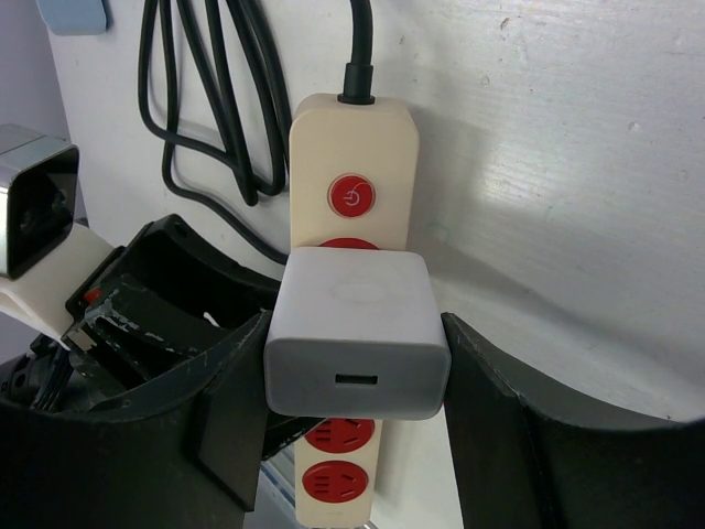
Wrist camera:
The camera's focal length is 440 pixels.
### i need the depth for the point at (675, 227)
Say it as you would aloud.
thirteen centimetres

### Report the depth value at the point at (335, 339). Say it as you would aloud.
twelve centimetres

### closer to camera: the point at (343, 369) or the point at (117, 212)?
the point at (343, 369)

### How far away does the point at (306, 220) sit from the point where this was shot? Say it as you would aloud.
sixteen centimetres

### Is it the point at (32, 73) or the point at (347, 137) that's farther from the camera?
the point at (32, 73)

